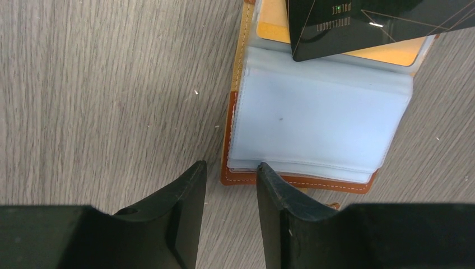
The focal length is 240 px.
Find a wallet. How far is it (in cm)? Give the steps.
Position in the image: (315, 109)
Endpoints: (231, 91), (398, 124)
Apparent size = √((398 - 231)² + (124 - 91)²) = 170 px
True size ≈ 9.9 cm
Depth = focal length · true size / apparent size = 240 · 9.9 / 170 = 14.0 cm
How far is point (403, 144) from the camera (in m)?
0.161
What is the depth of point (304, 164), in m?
0.148
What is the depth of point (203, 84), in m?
0.134
